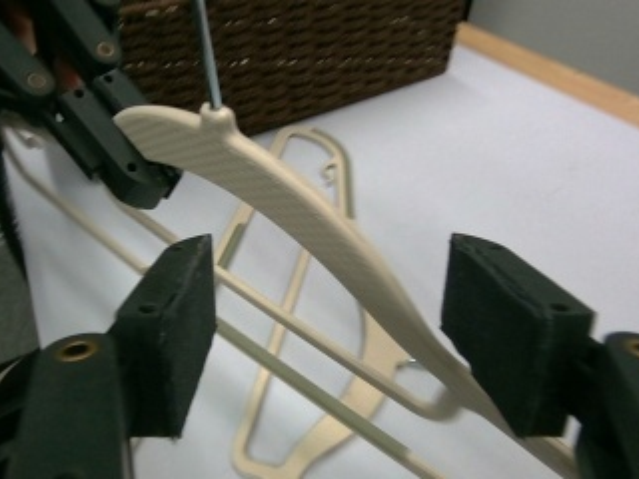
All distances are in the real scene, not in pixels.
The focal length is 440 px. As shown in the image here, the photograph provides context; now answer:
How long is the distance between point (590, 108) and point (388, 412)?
1.197 feet

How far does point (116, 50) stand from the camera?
0.477 ft

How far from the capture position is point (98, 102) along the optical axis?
13.8 cm

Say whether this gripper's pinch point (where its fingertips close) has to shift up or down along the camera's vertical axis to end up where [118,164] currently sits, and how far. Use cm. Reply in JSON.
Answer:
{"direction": "up", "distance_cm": 3.0}

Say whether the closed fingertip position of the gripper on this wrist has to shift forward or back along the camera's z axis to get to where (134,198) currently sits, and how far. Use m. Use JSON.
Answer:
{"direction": "forward", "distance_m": 0.026}

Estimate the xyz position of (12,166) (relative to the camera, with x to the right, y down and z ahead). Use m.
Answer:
(-0.265, -0.063, 0.357)

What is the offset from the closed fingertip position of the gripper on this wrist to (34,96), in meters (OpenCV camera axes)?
(-0.090, -0.051, 0.015)

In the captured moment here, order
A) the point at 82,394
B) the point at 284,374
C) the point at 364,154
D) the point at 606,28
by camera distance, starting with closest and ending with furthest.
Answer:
the point at 82,394 < the point at 284,374 < the point at 364,154 < the point at 606,28

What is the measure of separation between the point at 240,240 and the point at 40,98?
0.18 m

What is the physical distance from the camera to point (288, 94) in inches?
14.85

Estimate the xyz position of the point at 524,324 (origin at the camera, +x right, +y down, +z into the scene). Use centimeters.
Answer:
(3.7, 1.5, 8.0)

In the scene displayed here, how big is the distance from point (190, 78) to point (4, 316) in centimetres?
99.6

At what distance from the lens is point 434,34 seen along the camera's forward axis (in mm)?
426

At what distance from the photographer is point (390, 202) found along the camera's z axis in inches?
13.00

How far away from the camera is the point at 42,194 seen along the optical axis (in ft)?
1.09

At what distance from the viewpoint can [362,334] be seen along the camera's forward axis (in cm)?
25.3

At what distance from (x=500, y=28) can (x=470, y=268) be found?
1.74 m

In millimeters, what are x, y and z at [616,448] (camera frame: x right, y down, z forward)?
(45, 32, 69)

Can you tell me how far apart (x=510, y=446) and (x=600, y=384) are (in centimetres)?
16.4

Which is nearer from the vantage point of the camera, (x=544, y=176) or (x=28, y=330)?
(x=544, y=176)

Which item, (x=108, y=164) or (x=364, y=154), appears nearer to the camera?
(x=108, y=164)

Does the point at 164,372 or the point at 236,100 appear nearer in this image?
the point at 164,372

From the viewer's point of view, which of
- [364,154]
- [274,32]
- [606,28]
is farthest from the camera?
[606,28]

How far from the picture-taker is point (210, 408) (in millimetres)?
220

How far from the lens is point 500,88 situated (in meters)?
0.45

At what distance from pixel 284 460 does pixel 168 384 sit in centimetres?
15.5

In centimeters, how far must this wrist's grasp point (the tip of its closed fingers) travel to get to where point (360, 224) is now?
20.4
